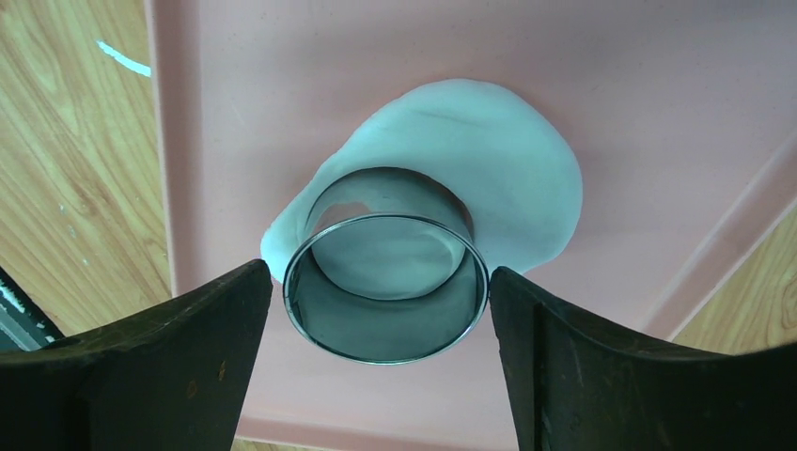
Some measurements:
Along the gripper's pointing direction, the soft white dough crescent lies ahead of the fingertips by 2.7 centimeters.
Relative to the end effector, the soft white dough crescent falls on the right.
